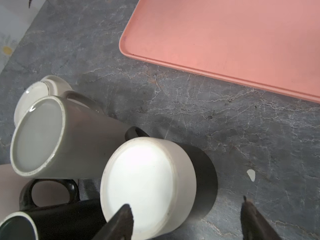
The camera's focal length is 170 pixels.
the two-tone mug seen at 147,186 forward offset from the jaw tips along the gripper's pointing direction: 3 centimetres
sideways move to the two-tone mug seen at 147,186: 3 centimetres left
